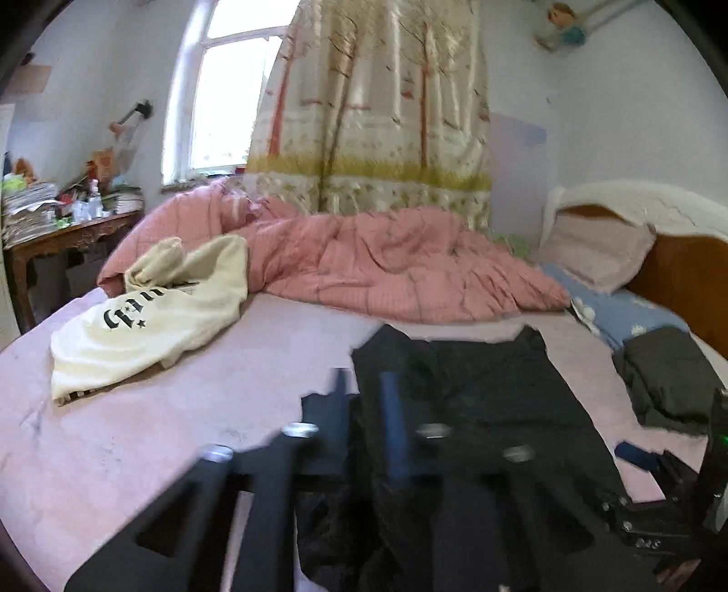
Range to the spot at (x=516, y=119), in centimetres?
110.0 centimetres

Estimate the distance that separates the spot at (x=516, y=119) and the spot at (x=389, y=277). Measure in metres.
1.312 metres

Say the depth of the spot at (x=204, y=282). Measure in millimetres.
542 millimetres

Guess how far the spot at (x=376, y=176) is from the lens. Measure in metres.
1.129 metres

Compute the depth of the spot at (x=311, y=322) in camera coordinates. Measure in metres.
0.571 metres

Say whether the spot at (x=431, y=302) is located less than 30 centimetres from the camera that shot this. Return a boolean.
False

